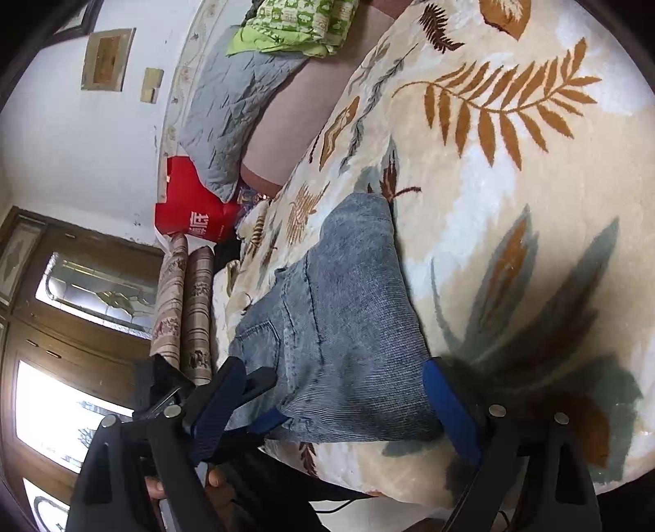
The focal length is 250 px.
* **foreground pick, the spot at (441, 480) vs the spot at (412, 115):** The spot at (441, 480)
* **depth difference (the spot at (419, 315) farther than the spot at (470, 457)):** 3.1 inches
* **proximity winner the spot at (394, 291) vs the spot at (475, 283):** The spot at (475, 283)
* **d(the spot at (394, 291), the spot at (412, 115)):** 5.8 inches
* **estimated depth of the spot at (499, 359):** 3.6 inches
* **the spot at (419, 315) to the spot at (470, 457) dist:** 3.5 inches
* **the spot at (441, 480) ↔ the spot at (499, 359) distance:** 3.0 inches
